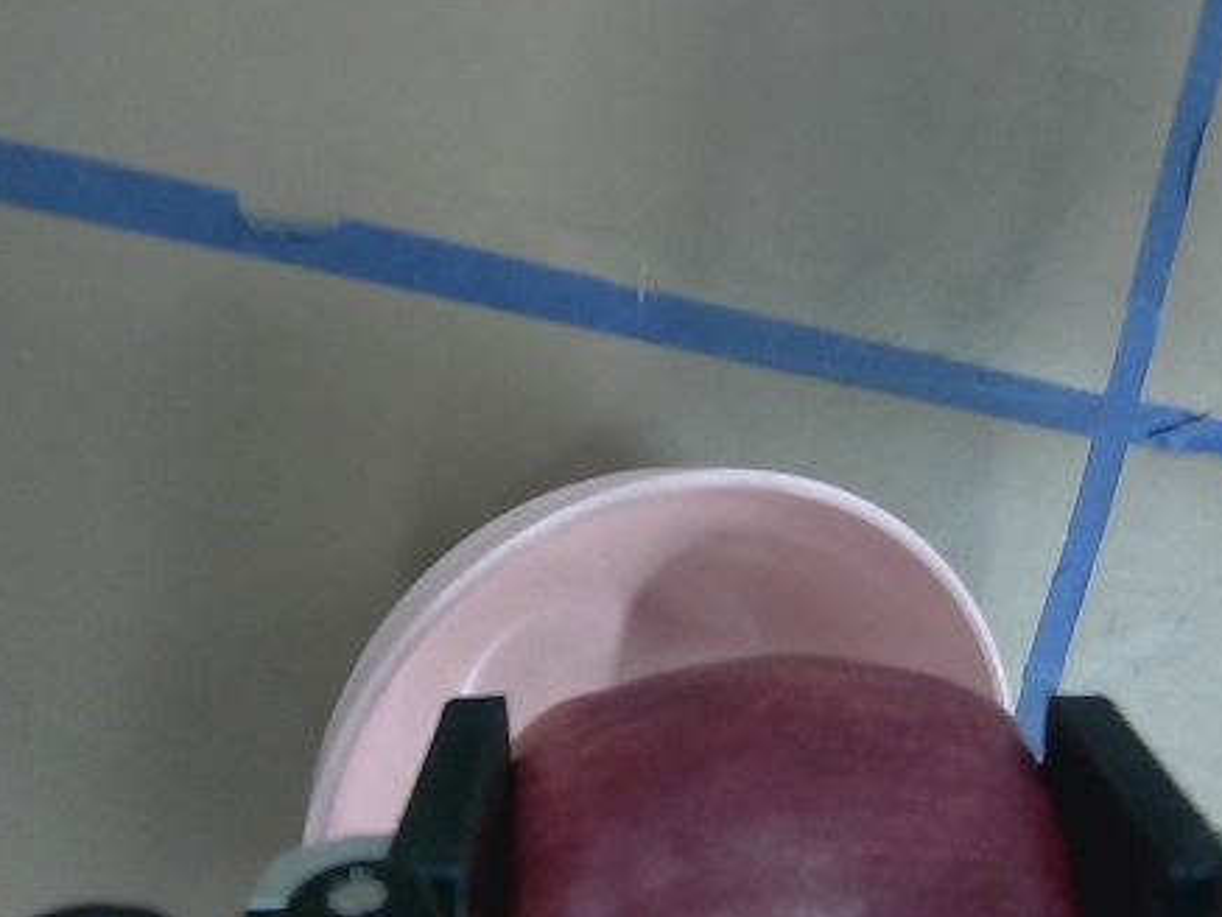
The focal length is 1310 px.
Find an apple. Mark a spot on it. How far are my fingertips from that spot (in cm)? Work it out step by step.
Where the fingertips would meet: pixel (777, 771), depth ≈ 15.9 cm
Apple: pixel (792, 907), depth ≈ 13.0 cm
Ahead = object depth − fingertip depth = 13.0 − 15.9 = -2.9 cm
Right of the fingertips ≈ -0.1 cm
Down from the fingertips ≈ 0.6 cm
Total distance = √(ahead² + right² + down²) = √((-2.9)² + (-0.1)² + 0.6²) = 3.0 cm
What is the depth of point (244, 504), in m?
0.22
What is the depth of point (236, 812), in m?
0.23
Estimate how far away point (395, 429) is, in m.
0.23
